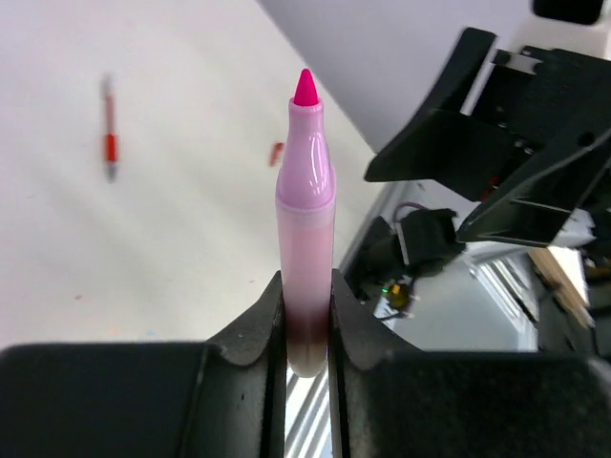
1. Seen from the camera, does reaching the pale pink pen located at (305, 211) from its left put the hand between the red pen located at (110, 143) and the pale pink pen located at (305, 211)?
yes
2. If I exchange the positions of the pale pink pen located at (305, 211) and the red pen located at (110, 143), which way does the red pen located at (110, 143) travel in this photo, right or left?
right
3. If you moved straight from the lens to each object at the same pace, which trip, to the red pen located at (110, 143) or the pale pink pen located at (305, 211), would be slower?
the red pen
